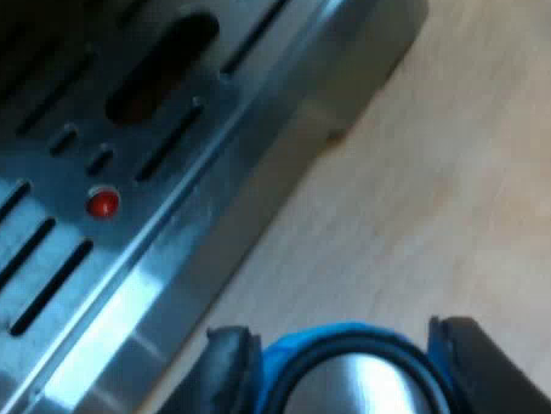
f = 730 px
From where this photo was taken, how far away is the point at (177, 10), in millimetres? 279 mm or so.
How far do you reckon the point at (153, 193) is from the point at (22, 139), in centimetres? Best guess: 5.2 cm.
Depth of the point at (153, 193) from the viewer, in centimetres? It's about 24.5 cm away.
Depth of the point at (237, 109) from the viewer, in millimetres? Close to 256 mm.
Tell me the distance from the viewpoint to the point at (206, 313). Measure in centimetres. Close to 28.4 cm.
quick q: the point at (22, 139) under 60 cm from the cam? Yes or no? yes
